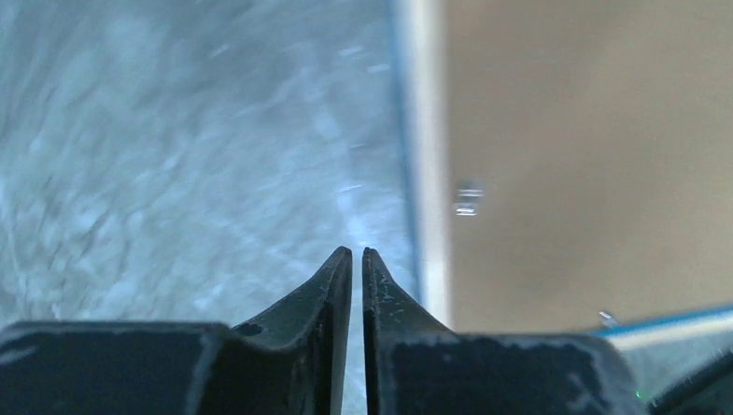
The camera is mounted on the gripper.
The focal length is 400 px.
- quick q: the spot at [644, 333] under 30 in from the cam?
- Yep
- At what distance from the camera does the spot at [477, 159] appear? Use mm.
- 222 mm
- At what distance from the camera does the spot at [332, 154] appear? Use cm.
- 21.4 cm
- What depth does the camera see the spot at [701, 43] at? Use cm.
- 20.8 cm
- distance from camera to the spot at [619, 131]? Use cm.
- 22.7 cm
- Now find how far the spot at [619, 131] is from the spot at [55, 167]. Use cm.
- 30.2 cm
